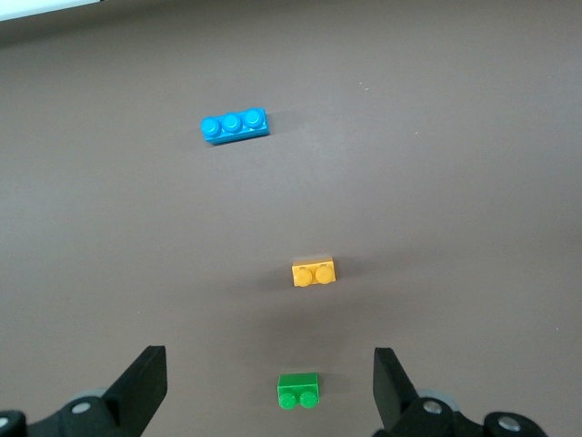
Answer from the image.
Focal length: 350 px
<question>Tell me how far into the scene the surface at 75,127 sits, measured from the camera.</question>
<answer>I'd say 563 millimetres.</answer>
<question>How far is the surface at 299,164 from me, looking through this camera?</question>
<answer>It's roughly 553 millimetres from the lens.</answer>
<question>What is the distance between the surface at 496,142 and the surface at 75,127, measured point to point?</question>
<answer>roughly 664 millimetres</answer>
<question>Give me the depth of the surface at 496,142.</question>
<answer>539 millimetres.</answer>
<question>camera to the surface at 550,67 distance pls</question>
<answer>It's about 528 millimetres away.</answer>
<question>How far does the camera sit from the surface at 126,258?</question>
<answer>That's 576 millimetres.</answer>
